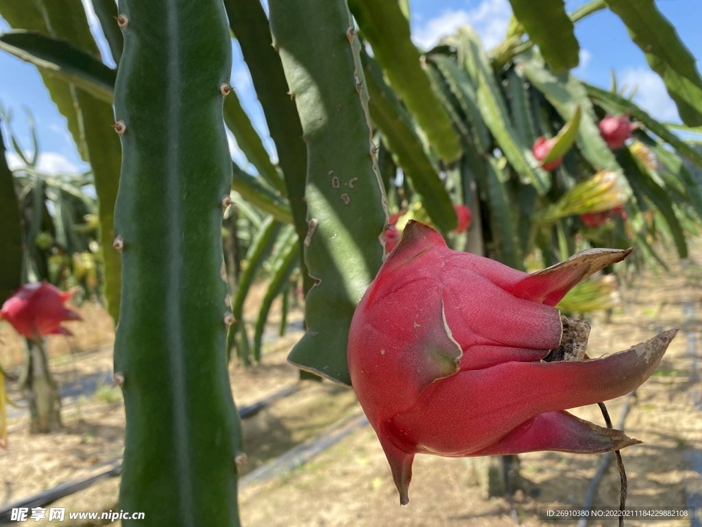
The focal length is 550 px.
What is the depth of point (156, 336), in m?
0.30
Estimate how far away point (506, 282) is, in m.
0.26
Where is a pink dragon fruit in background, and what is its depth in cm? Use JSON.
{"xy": [482, 355], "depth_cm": 24.3}
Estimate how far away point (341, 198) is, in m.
0.36
